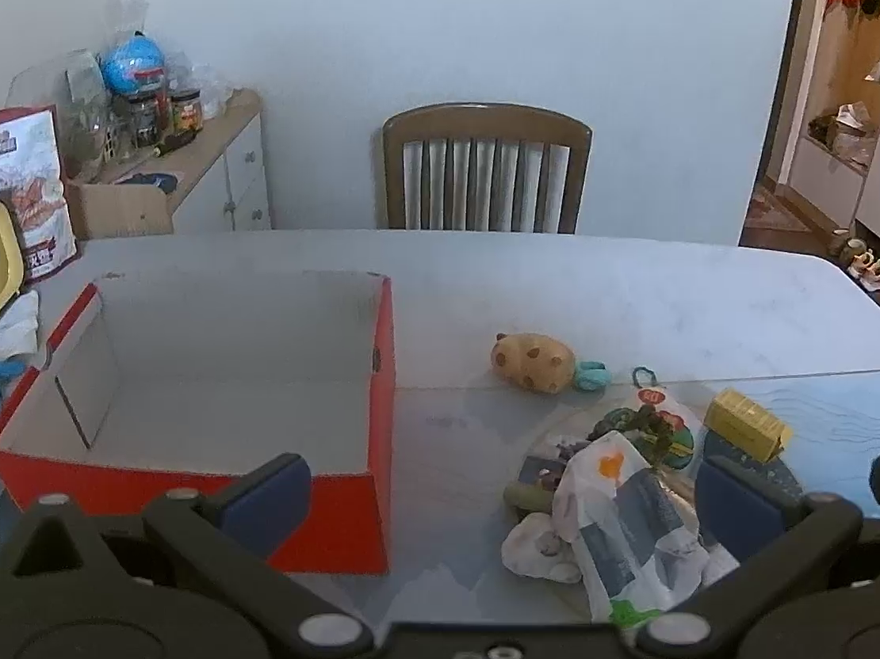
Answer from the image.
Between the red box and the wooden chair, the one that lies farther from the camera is the wooden chair.
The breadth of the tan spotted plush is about 5 cm.
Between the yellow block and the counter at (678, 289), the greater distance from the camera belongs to the counter.
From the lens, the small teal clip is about 53 cm away.
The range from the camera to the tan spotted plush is 51 cm.
